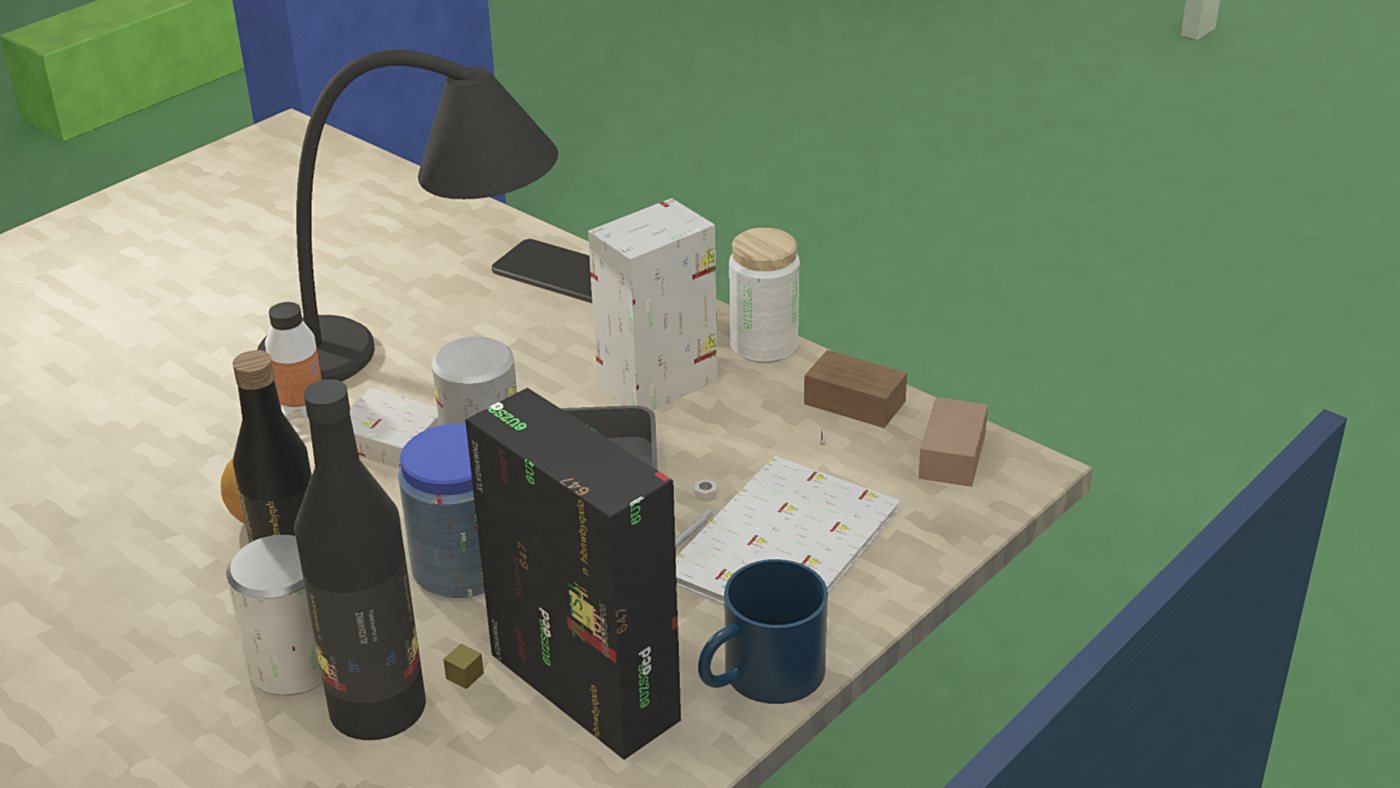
Question: How far away from the viewer does the bottle at (291, 355) sit?
A: 2.38 meters
B: 1.70 meters
C: 3.34 meters
D: 1.21 meters
Answer: B

Question: how far away is the spot at pixel (598, 415) from the camera in this shot
A: 5.57 meters
B: 3.07 meters
C: 1.69 meters
D: 10.13 meters
Answer: C

Question: How far are the jar at (764, 295) and the spot at pixel (598, 415) from each other?
A: 0.21 meters
B: 0.37 meters
Answer: A

Question: Tell me how far into the scene the spot at pixel (519, 663) sits, measured from the camera.
A: 3.12 meters
B: 14.74 meters
C: 1.43 meters
D: 6.78 meters
Answer: C

